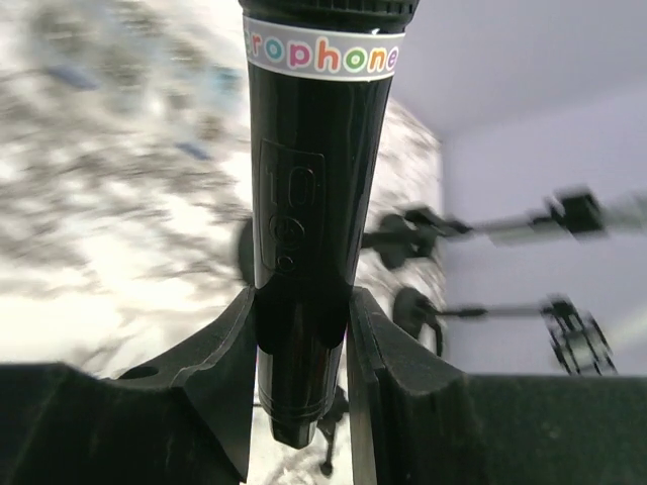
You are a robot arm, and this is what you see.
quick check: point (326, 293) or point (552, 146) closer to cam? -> point (326, 293)
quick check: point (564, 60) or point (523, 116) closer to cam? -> point (564, 60)
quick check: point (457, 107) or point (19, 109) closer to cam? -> point (19, 109)
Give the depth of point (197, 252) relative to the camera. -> roughly 16.7 inches
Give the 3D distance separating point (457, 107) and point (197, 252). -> roughly 27.3 inches
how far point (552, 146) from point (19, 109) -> roughly 36.0 inches
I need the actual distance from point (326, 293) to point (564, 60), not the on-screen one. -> roughly 32.2 inches
